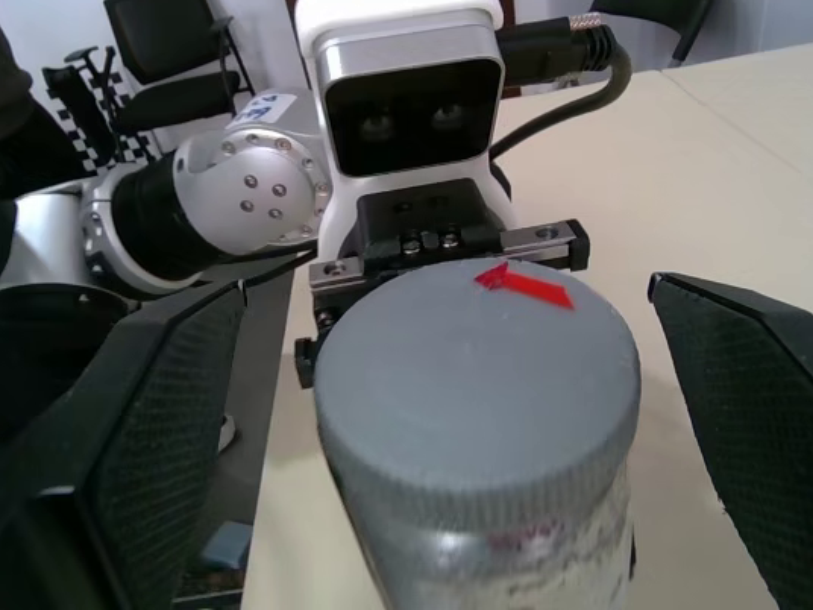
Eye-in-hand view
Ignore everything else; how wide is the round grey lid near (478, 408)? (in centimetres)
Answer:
5 cm.
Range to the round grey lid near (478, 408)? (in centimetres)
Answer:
8 cm.
